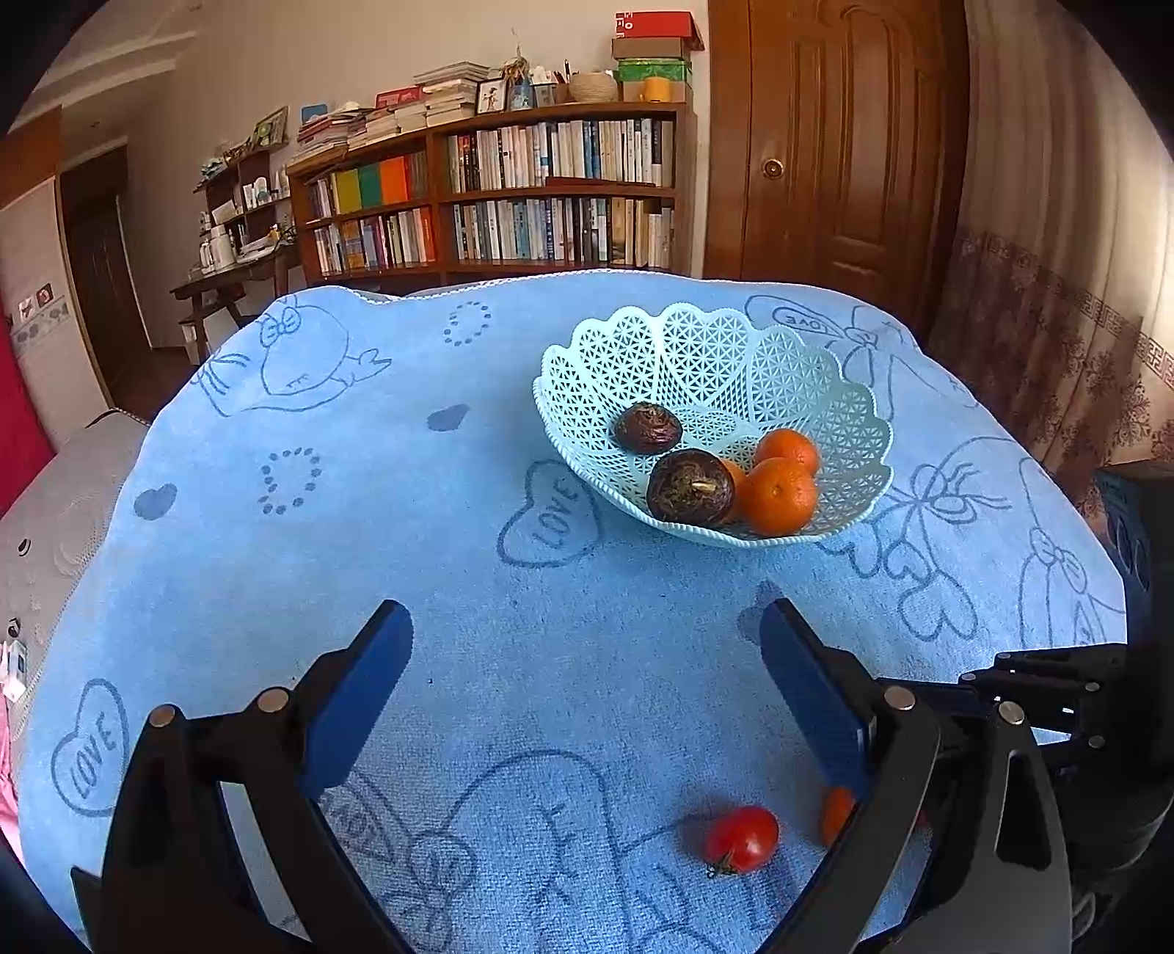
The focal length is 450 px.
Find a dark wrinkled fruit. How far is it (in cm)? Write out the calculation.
Location: (690, 485)
Edge pixels: (650, 480), (735, 492)
Apparent size = √((735 - 650)² + (492 - 480)²) = 86 px
Actual size ≈ 4.1 cm
Distance from the camera = focal length × actual size / apparent size = 450 × 4.1 / 86 = 21.5 cm
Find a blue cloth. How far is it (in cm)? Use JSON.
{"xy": [585, 700], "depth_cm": 17.3}
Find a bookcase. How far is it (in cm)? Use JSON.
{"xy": [486, 200], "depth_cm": 127.0}
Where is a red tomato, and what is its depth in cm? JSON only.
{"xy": [743, 839], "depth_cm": 10.8}
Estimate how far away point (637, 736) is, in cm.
16.0
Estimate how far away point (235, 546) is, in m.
0.21
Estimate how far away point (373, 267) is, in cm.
154.8
